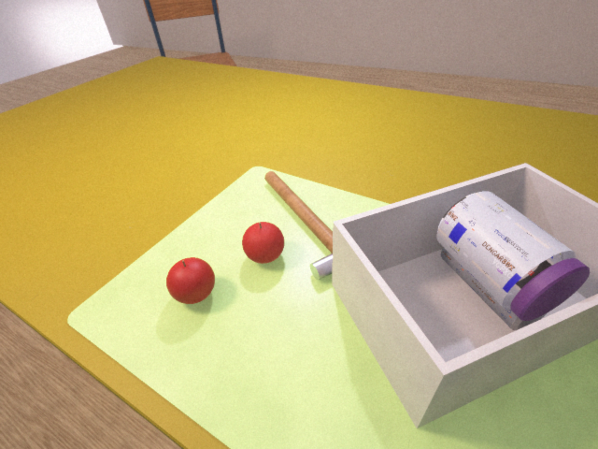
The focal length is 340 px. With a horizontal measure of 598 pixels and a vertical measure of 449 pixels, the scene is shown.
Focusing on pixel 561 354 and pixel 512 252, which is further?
pixel 561 354

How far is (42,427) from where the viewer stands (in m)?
0.98

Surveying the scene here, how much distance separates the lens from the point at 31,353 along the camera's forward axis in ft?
3.83

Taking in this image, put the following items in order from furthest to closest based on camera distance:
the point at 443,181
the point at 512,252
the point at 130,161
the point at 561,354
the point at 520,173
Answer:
the point at 130,161 → the point at 443,181 → the point at 520,173 → the point at 561,354 → the point at 512,252

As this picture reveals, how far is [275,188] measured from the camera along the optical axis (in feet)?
2.11

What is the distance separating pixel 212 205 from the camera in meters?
0.64

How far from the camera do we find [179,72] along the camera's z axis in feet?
4.21

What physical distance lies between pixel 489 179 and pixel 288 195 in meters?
0.32

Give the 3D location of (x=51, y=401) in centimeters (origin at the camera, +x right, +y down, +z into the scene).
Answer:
(-76.4, 54.8, 103.8)

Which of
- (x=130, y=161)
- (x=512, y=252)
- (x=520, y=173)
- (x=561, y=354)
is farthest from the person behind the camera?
(x=130, y=161)

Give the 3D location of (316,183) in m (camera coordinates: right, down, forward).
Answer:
(0.035, -0.082, 0.674)

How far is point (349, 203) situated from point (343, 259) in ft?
0.76

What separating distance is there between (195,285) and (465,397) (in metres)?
0.33

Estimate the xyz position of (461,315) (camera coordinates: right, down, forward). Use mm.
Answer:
(208, 117, 430)

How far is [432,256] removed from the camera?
50.8cm

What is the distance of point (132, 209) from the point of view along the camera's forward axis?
0.65 metres

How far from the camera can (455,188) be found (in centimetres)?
43.9

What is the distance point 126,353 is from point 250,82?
977 millimetres

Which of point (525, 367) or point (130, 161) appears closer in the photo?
point (525, 367)

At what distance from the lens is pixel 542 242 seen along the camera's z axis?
331 millimetres

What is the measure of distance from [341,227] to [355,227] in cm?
2.7

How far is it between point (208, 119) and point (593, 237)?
34.28 inches
